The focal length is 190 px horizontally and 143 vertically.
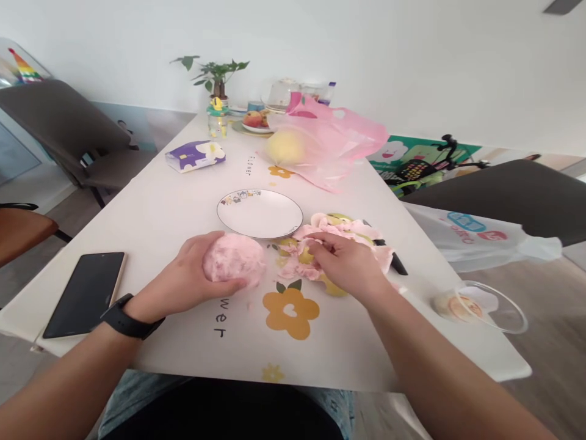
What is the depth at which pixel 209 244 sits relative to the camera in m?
0.255

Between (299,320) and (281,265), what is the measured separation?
0.395 ft

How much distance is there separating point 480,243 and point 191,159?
96.0 centimetres

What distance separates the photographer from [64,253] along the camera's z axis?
25.8 cm

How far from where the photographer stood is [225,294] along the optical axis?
22.8 cm

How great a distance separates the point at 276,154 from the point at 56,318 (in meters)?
0.702

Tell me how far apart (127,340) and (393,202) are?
74.2cm

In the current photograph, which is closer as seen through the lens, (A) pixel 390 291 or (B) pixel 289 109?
(A) pixel 390 291

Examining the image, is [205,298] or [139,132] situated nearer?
[205,298]

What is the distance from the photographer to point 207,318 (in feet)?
0.897

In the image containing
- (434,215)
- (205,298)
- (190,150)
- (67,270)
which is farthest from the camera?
(434,215)

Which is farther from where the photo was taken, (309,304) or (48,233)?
(48,233)

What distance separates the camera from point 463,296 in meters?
0.417

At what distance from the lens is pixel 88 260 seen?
259 mm

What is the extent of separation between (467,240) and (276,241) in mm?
665

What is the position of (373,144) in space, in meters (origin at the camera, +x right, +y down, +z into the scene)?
(0.188, -0.247, 0.540)

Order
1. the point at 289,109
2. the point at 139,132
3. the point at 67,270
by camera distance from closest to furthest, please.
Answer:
the point at 67,270, the point at 289,109, the point at 139,132

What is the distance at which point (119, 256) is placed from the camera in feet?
0.922

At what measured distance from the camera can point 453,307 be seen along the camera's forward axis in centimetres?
40.2

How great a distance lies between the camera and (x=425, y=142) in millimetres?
1455

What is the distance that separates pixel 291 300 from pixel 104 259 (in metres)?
0.354

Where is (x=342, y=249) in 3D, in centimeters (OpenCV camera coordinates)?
(6.4, 5.4, 29.4)

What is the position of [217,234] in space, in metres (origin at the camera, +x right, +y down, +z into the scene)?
(-0.113, 0.030, 0.269)
